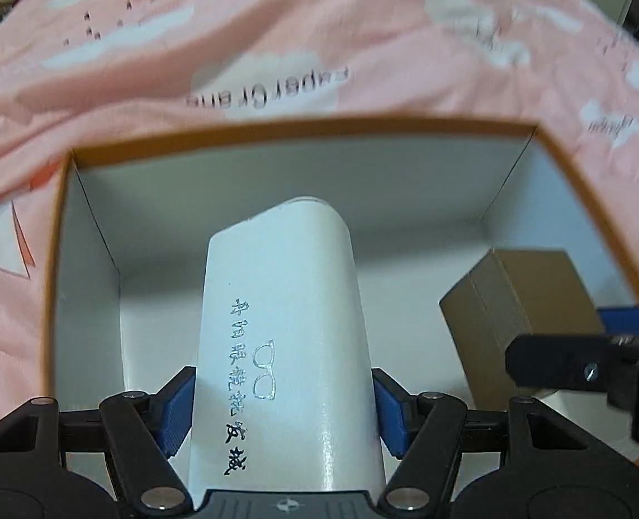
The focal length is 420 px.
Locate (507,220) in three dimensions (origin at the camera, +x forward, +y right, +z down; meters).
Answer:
(0.299, 0.146, -0.031)

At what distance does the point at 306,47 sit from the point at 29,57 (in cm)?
38.6

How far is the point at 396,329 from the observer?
269 mm

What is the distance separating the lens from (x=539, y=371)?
0.124 meters

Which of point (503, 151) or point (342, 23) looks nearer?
point (503, 151)

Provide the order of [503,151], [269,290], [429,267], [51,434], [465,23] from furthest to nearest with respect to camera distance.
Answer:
1. [465,23]
2. [429,267]
3. [503,151]
4. [269,290]
5. [51,434]

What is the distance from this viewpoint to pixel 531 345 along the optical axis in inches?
4.96

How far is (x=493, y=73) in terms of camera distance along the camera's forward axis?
43.5cm

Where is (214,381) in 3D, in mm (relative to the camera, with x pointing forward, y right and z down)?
(121, -32, 37)

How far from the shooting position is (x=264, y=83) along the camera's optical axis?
0.398m

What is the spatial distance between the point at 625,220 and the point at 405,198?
18.8 centimetres

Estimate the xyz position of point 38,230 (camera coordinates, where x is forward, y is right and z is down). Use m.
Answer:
(0.238, -0.189, -0.022)

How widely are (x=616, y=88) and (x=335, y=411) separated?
807 mm

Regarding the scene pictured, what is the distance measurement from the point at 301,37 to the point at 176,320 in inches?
12.73

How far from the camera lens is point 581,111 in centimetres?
50.1

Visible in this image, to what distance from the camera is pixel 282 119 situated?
0.658 ft

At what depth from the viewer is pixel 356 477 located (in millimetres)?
99

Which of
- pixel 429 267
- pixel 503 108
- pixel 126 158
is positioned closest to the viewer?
pixel 126 158

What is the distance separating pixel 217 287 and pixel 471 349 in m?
0.103

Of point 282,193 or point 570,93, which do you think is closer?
point 282,193

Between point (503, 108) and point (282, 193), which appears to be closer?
point (282, 193)

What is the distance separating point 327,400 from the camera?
0.108 m

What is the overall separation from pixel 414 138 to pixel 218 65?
25.6 cm
